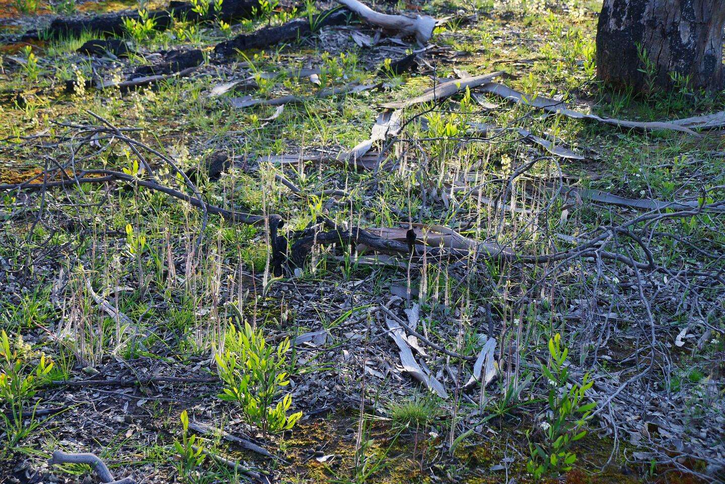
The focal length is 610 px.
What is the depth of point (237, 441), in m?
2.756
